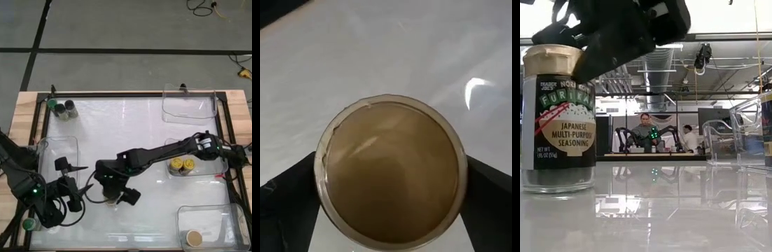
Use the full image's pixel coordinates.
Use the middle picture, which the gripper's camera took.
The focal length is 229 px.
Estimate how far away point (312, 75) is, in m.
0.224
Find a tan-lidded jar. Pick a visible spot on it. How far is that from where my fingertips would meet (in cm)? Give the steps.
Where the fingertips would meet: at (392, 164), depth: about 10.9 cm
Tan-lidded jar: at (390, 168), depth: about 8.9 cm
Ahead = object depth - fingertip depth = 8.9 - 10.9 = -2.0 cm
Right of the fingertips: about -0.3 cm
Down from the fingertips: about -0.2 cm
Straight-line distance = sqrt(ahead^2 + right^2 + down^2) = sqrt((-2.0)^2 + (-0.3)^2 + (-0.2)^2) = 2.0 cm
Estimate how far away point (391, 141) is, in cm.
9.1
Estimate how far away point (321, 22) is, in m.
0.242
